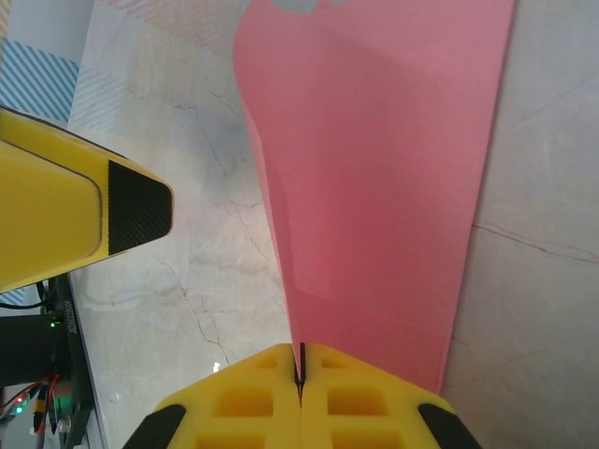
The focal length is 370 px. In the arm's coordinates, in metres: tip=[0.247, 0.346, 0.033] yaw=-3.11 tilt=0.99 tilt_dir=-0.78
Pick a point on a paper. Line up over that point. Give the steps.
Paper: pixel (374, 168)
Going straight down, the gripper lands at: (355, 354)
Gap right in the picture ≈ 0.011 m
Gap up in the picture ≈ 0.055 m
Picture right, in the arm's axes = (cos(yaw), sin(yaw)) = (cos(-3.11), sin(-3.11)) = (-1.000, -0.032)
Picture up, in the arm's axes = (-sin(yaw), cos(yaw)) = (0.032, -1.000)
Move = gap right × picture right + gap up × picture up = 0.011 × (-1.000, -0.032) + 0.055 × (0.032, -1.000) = (-0.009, -0.055) m
Goal = tip + move = (0.247, 0.346) + (-0.009, -0.055) = (0.238, 0.291) m
Distance to move = √((-0.009)² + (-0.055)²) = 0.056 m
Lined up to begin with (within 0.02 m)? 0.056 ≥ 0.02, so no
